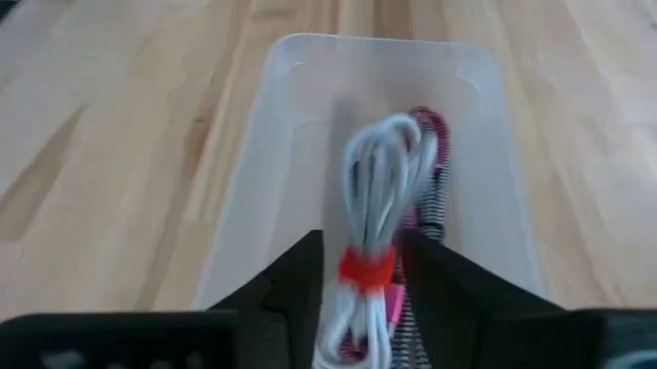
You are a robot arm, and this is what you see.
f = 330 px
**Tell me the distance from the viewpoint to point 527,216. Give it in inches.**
8

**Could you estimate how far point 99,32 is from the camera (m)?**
0.30

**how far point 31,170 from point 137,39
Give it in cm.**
14

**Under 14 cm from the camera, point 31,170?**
No

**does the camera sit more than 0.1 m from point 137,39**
Yes

